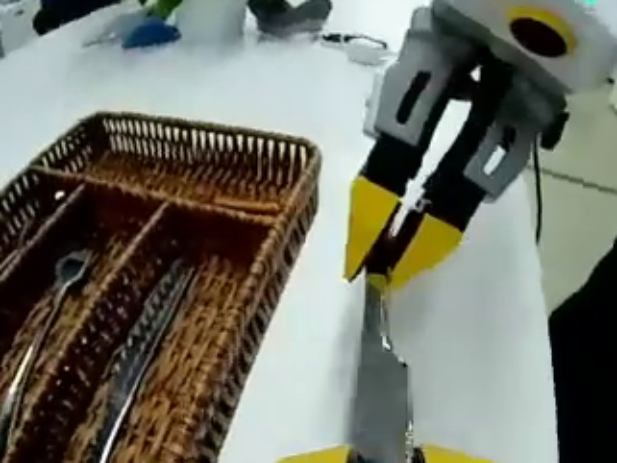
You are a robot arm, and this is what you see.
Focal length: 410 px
By my estimate, the spot at x=400, y=143 is seventeen centimetres from the camera.
Between the spot at x=335, y=200 and the spot at x=614, y=218, the one more in the foreground is the spot at x=335, y=200.
Depth comparison of the spot at x=264, y=317 and the spot at x=523, y=108: the farther is the spot at x=264, y=317.
In this image, the depth of the spot at x=241, y=89 is roughly fifty-two centimetres.
The z-distance from the camera to the spot at x=214, y=194 is thirty-three centimetres.
The real-world distance between the spot at x=214, y=194 and the spot at x=241, y=89 is approximately twenty-four centimetres.
